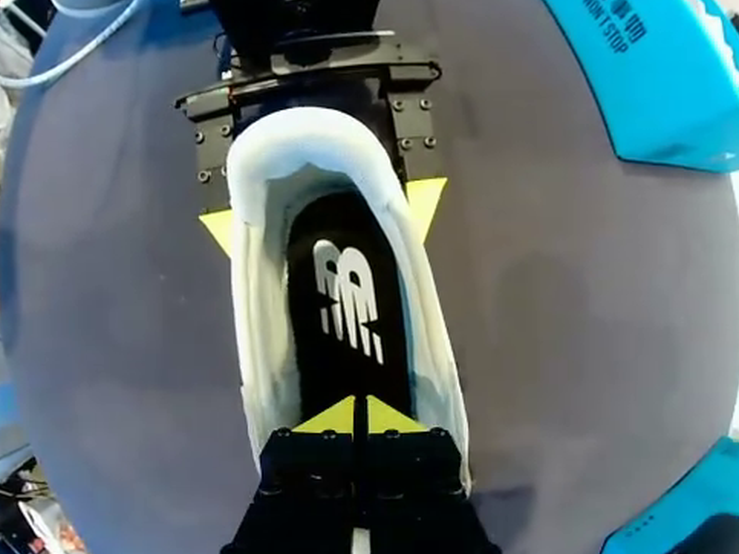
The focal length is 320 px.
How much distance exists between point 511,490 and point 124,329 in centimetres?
31.5

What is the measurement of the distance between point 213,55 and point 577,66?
31.6cm

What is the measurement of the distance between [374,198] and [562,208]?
0.571 ft

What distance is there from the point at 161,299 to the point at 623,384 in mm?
364

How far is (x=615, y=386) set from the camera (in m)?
0.20

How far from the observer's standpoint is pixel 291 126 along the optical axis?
0.07 metres

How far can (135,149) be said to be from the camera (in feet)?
0.60

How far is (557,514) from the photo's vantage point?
19.5 centimetres

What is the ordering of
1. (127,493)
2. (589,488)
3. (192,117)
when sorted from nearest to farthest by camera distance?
(192,117) → (127,493) → (589,488)

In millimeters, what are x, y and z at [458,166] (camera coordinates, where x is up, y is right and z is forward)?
(72, 57, 194)

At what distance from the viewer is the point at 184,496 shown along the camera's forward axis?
179mm

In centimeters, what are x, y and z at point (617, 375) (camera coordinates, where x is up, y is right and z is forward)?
(-8.1, 20.6, 19.9)

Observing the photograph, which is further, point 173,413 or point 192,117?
point 173,413

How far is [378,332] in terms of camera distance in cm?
15.0

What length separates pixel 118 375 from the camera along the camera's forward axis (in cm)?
17.9

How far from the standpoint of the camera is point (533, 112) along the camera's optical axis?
19.8 cm

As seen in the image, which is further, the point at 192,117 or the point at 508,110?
the point at 508,110

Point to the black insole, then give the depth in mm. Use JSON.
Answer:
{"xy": [345, 288], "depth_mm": 150}
